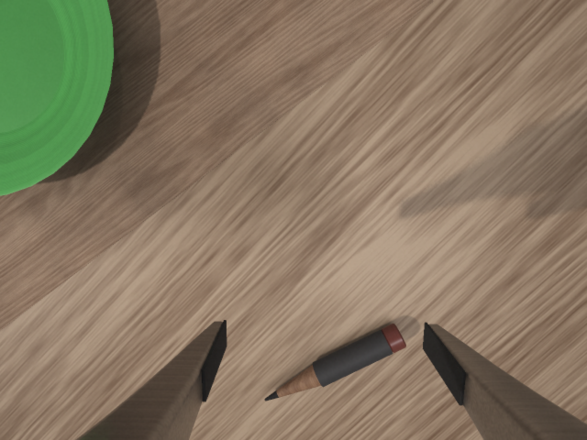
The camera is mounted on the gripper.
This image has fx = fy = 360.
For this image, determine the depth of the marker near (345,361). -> 24.4 cm.
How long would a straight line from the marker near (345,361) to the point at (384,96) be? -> 17.8 cm.
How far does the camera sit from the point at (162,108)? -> 23.6 cm.
